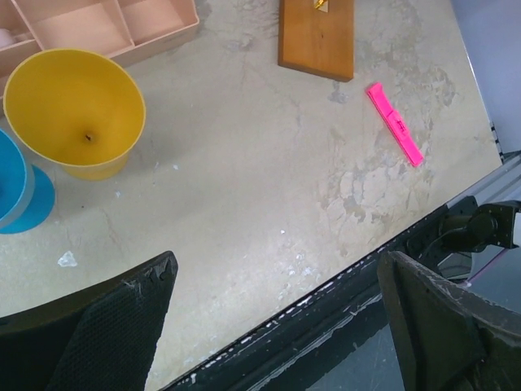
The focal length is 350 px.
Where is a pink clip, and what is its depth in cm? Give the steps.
Position in the image: (390, 114)
Edge pixels: (372, 86), (420, 163)
Size in pixels = √((420 - 372)² + (163 - 86)²) = 91 px
True size ≈ 15.8 cm
Depth = focal length × true size / size in pixels = 350 × 15.8 / 91 = 60.8 cm
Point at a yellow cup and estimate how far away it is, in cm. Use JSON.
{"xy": [73, 102], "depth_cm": 29.4}
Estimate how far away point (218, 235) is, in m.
0.45
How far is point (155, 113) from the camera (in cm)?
41.9
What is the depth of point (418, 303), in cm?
11.9
